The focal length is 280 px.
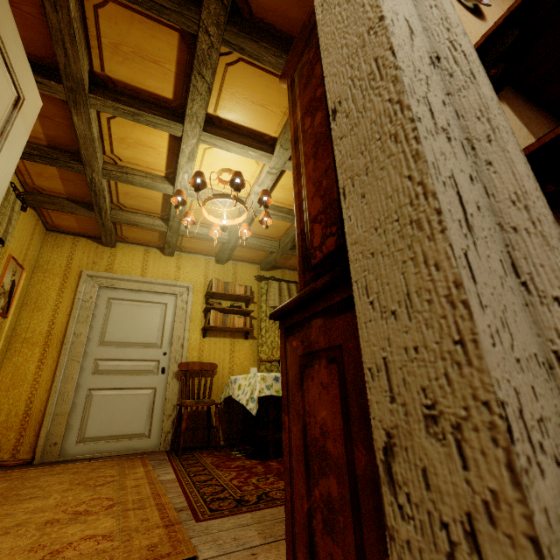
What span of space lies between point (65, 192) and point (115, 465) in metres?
3.09

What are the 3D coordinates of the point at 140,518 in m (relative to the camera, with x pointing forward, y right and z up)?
(1.58, -0.79, -1.35)

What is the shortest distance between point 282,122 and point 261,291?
2.93m

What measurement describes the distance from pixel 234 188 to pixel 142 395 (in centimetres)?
311

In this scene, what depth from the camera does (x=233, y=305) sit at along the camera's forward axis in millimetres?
4508

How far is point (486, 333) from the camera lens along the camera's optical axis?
0.36 m

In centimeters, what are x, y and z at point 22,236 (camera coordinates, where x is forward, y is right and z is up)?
(336, -309, 52)

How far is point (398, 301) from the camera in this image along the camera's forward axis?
1.57ft

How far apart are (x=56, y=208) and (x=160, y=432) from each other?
3145 mm

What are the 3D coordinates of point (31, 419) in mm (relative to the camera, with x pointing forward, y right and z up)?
(3250, -2879, -1620)

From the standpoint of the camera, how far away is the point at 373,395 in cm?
50

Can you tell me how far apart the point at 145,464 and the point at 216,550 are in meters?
2.08

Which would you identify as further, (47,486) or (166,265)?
(166,265)

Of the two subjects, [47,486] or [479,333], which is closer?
[479,333]

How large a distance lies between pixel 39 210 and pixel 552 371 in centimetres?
485

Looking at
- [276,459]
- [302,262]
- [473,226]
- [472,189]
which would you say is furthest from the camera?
[276,459]

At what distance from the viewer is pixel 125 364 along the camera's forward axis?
3871 mm

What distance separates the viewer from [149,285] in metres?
4.32

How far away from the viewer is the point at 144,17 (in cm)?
182

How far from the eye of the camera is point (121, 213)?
363 centimetres

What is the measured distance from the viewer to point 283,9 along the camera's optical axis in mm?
1795

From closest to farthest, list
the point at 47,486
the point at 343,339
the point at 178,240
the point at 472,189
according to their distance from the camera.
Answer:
the point at 472,189 → the point at 343,339 → the point at 47,486 → the point at 178,240

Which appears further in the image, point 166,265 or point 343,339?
point 166,265
